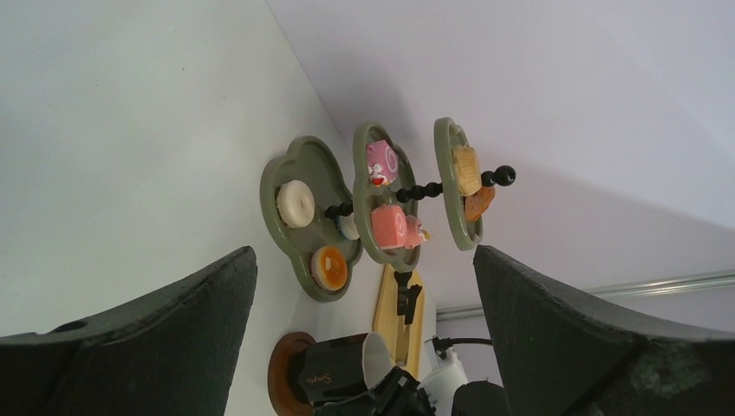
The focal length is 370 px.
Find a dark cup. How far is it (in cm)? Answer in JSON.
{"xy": [341, 367], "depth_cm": 42.2}
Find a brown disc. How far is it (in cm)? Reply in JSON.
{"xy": [295, 341], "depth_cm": 49.3}
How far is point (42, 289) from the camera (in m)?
0.27
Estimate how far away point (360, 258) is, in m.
0.75
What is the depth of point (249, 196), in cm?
49.3
